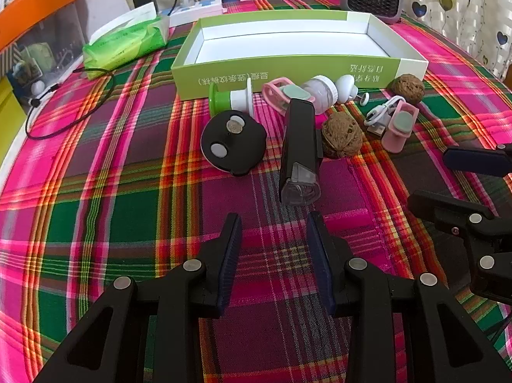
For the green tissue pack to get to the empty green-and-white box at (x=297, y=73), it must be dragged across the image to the right.
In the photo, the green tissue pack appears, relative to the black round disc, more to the left.
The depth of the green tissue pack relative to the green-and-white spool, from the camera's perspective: farther.
